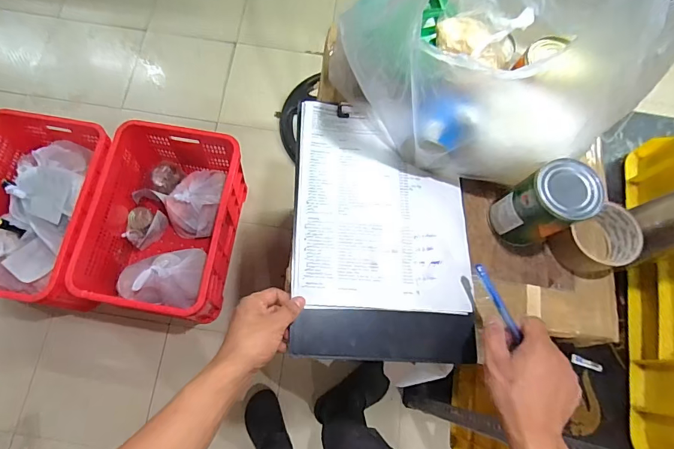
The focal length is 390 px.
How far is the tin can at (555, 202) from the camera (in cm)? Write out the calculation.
Edges: (491, 227), (599, 176)
Physical span ≈ 14.2 cm
Span in the image = √((599 − 491)² + (227 − 176)²) = 119 px
Depth = focal length × physical span ÷ span in the image = 390 × 14.2 ÷ 119 = 46.5 cm
